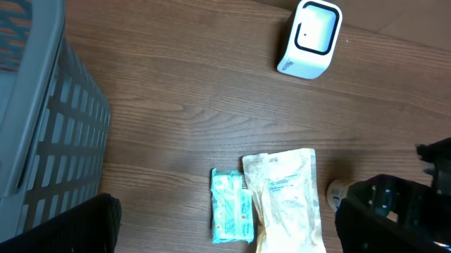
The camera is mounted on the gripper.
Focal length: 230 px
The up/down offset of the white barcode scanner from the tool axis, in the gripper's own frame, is 60 millimetres up.
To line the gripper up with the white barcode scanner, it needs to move 159 millimetres right.
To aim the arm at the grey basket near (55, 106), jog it 138 millimetres left and 7 millimetres up.
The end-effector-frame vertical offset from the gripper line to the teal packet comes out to 244 millimetres down.
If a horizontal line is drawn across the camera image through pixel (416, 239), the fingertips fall above it.
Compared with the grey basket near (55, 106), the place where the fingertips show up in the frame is lower.
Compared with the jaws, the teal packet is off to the right.
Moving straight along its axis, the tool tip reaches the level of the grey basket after 101 millimetres.
